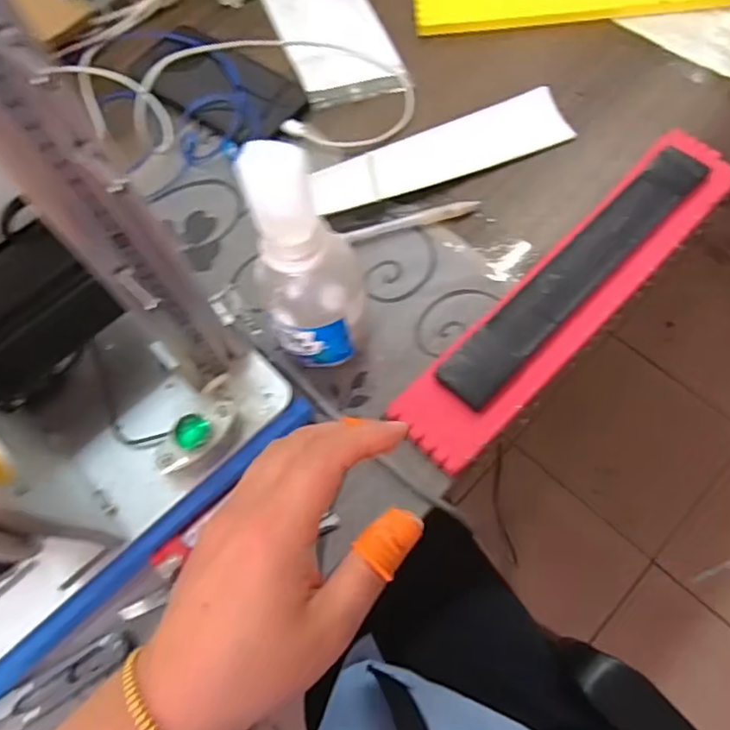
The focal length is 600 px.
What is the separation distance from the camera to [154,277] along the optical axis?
332 mm

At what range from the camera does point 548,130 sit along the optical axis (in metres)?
0.522

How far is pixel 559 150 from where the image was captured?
51.3cm

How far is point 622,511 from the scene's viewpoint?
0.980 m

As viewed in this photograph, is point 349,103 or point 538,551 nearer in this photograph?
point 349,103

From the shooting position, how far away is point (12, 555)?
11.35 inches

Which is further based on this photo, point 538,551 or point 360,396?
point 538,551

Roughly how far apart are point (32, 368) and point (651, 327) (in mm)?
1077

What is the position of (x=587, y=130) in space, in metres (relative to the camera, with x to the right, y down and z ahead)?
(0.198, -0.205, 0.524)

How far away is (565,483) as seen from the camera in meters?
1.012

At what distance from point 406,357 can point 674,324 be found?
897 millimetres

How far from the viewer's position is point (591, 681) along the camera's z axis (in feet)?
1.312

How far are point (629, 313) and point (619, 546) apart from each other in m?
0.445

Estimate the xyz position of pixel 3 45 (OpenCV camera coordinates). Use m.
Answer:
(-0.121, -0.107, 0.216)

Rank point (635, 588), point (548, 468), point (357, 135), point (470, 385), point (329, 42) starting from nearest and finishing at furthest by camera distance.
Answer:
point (470, 385) → point (357, 135) → point (329, 42) → point (635, 588) → point (548, 468)

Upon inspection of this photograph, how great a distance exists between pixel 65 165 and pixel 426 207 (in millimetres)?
305

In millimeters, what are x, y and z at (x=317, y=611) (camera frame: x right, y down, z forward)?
(-18, 102, 247)

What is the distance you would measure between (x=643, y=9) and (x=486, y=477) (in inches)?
28.05

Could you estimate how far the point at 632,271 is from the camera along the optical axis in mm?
443

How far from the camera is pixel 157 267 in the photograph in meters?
0.332

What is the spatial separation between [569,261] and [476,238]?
78mm

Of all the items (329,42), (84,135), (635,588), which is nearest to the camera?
(84,135)

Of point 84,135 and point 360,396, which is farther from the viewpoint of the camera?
point 360,396
